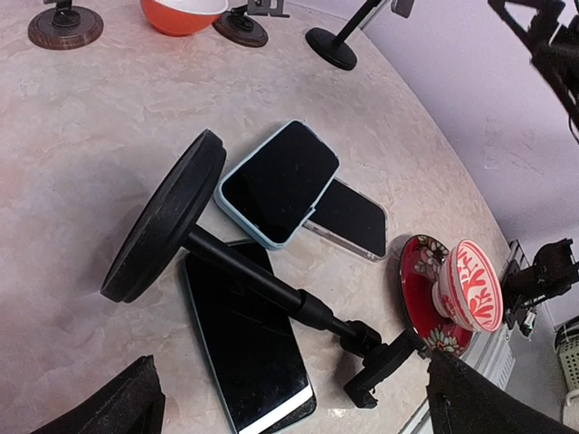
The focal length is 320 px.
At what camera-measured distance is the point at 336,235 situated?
0.31 metres

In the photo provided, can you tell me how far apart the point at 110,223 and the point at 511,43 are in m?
0.83

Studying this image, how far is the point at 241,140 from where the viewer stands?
12.49 inches

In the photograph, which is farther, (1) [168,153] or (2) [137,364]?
(1) [168,153]

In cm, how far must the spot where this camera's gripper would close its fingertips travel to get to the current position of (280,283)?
11.7

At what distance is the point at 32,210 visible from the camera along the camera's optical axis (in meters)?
0.18

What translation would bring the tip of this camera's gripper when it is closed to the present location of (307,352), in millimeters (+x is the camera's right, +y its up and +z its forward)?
(12, -59, 151)

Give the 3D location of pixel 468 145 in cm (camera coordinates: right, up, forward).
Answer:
(44.4, 18.1, 70.1)

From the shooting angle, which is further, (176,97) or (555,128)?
(555,128)

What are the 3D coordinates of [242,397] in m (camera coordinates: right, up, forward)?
(-0.033, -0.123, 0.194)

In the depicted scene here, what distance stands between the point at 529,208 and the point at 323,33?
615 mm

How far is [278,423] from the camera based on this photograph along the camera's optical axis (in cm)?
19.7

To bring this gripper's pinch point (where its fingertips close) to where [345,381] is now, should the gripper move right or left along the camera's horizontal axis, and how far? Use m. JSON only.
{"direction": "right", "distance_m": 0.046}

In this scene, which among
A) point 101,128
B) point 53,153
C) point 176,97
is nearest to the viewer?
point 53,153

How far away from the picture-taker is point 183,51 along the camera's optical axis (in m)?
0.34

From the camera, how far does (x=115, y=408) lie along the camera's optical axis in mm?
64

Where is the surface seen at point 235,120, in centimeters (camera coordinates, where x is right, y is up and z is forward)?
(-5.9, 10.3, 32.7)

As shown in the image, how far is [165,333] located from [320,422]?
0.14 metres

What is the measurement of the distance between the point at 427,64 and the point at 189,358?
0.84m

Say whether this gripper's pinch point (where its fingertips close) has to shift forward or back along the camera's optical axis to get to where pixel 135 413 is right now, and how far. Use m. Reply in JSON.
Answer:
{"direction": "back", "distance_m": 0.019}

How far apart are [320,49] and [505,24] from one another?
47.5 centimetres

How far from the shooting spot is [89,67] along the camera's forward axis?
255mm

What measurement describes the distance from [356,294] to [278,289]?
0.12 m

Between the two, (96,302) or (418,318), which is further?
(418,318)

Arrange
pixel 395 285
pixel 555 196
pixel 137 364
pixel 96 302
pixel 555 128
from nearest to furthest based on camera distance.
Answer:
1. pixel 137 364
2. pixel 96 302
3. pixel 395 285
4. pixel 555 128
5. pixel 555 196

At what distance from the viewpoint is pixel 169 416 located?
6.66 inches

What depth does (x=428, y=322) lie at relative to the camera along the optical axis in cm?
32.9
